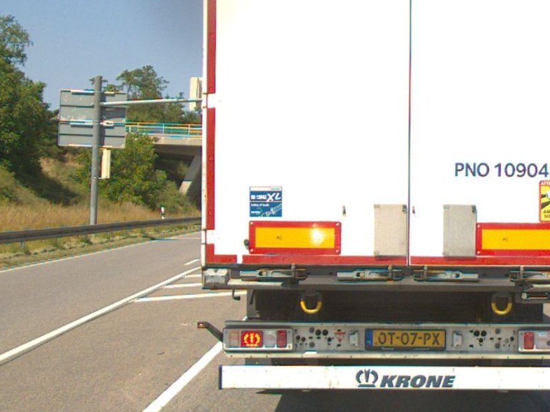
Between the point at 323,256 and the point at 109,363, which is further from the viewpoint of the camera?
the point at 109,363

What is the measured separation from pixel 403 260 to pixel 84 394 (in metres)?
3.58

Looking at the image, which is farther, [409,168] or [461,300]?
[461,300]

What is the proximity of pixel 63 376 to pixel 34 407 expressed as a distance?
5.10 ft

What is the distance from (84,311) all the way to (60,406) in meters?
7.82

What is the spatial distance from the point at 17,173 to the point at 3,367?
6507 centimetres

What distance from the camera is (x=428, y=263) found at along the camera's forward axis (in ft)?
22.6

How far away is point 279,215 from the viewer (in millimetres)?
7285

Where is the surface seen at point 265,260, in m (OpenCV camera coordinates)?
(-0.05, 0.32, 6.99)

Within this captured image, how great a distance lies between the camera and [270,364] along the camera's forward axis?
947 cm

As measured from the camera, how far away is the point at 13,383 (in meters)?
9.94

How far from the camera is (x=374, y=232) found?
24.1 feet

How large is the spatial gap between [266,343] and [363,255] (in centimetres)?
85

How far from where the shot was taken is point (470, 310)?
371 inches

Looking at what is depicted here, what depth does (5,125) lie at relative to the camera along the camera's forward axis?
7250 centimetres

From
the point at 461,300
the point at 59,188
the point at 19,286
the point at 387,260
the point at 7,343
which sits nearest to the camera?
the point at 387,260

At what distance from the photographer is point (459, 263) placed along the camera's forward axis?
6874 mm

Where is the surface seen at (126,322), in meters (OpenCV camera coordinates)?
(-1.92, 1.45, 15.12)

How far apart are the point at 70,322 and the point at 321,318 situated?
6.88 meters

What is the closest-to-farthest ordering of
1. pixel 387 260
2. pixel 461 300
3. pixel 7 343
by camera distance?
1. pixel 387 260
2. pixel 461 300
3. pixel 7 343

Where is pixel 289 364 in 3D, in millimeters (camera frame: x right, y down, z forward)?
(122, 1189, 8956)

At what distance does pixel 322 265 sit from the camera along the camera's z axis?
7024 mm

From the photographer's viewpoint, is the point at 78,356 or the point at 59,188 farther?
the point at 59,188
